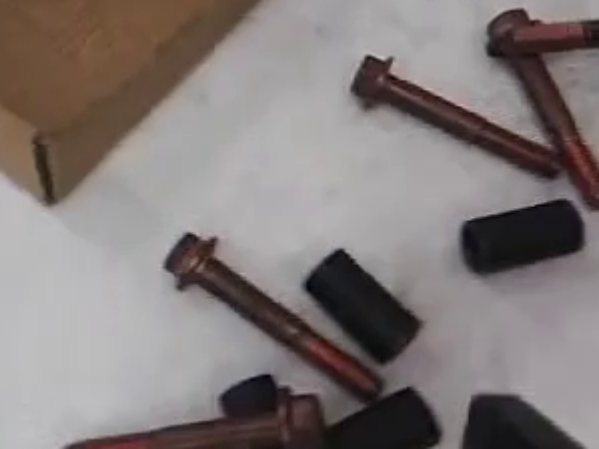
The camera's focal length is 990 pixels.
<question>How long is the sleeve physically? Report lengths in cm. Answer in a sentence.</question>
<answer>The length of the sleeve is about 3.8 cm.</answer>
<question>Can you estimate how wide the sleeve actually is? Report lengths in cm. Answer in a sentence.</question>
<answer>To grasp the sleeve, the gripper must open about 1.7 cm.</answer>
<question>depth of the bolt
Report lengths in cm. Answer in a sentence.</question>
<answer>From the look of it, the bolt is 28.9 cm from the camera.</answer>
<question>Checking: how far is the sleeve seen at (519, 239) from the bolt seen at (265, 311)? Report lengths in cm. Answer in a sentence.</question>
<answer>The 3D distance between the sleeve and the bolt comes to 8.0 cm.</answer>
